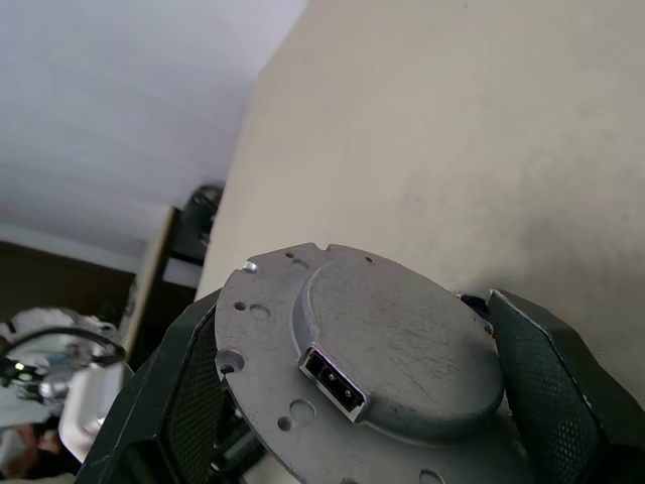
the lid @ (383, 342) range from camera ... 8.7 centimetres
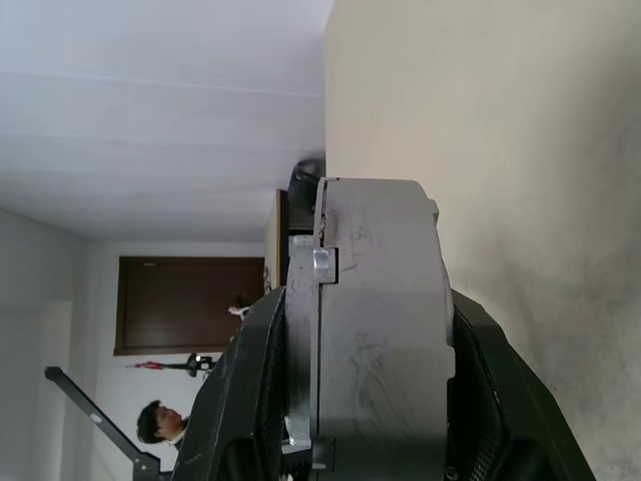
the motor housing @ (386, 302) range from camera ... 7.1 centimetres
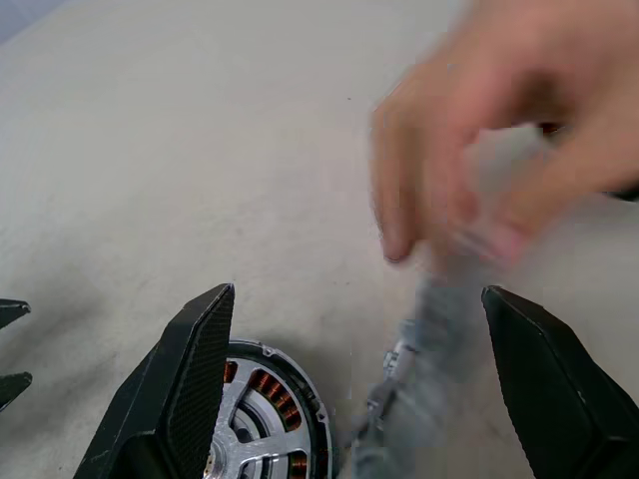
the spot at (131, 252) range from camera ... 24.2 centimetres
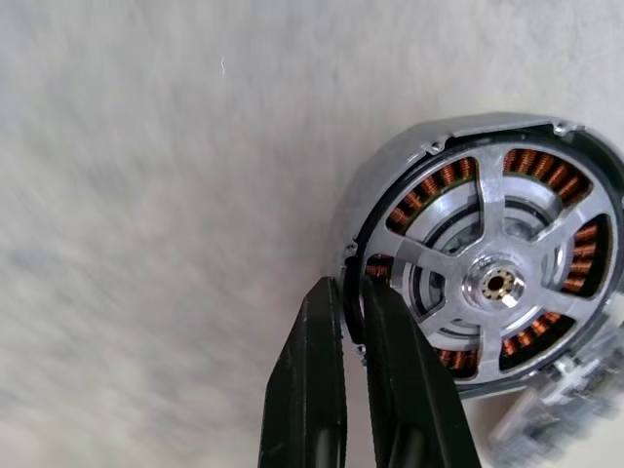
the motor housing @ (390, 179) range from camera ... 9.1 centimetres
